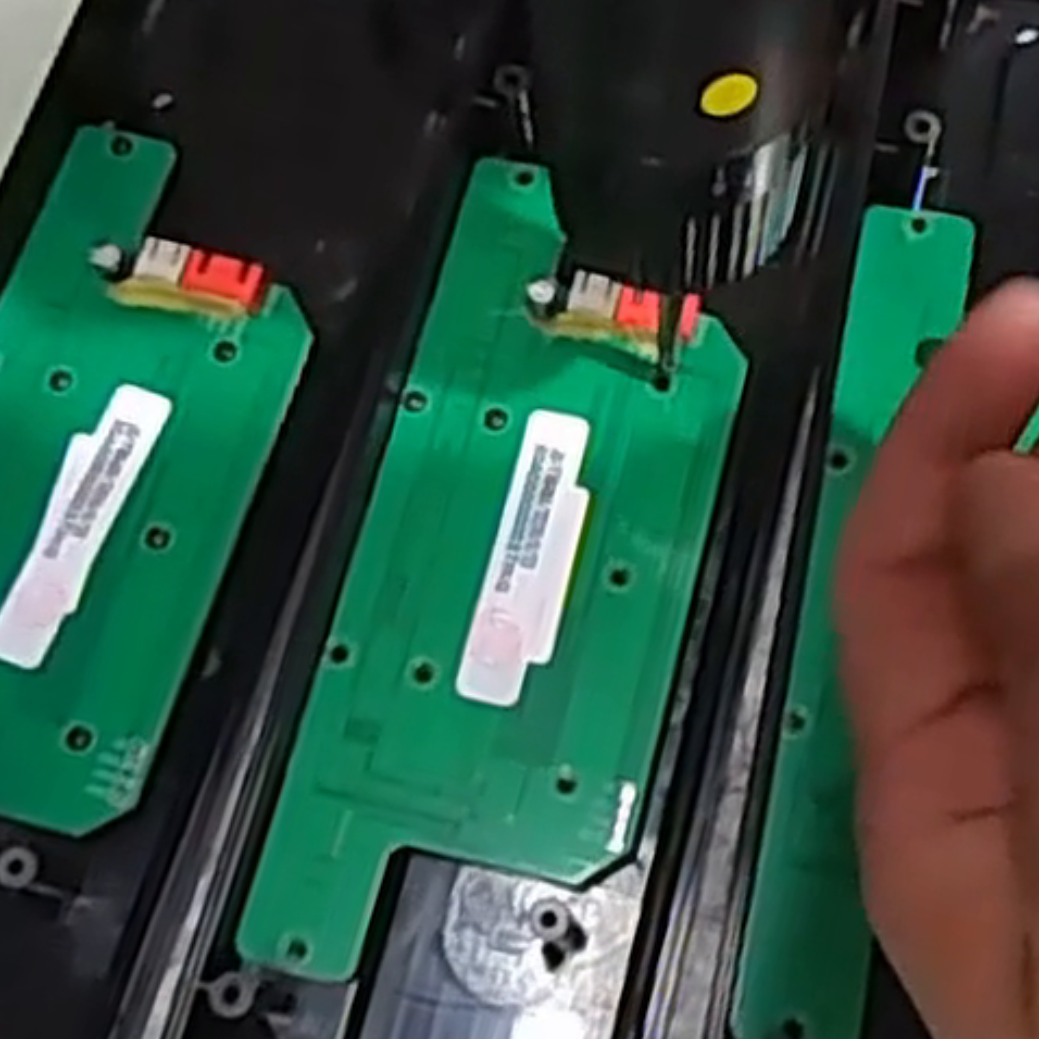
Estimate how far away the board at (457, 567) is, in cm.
26.0
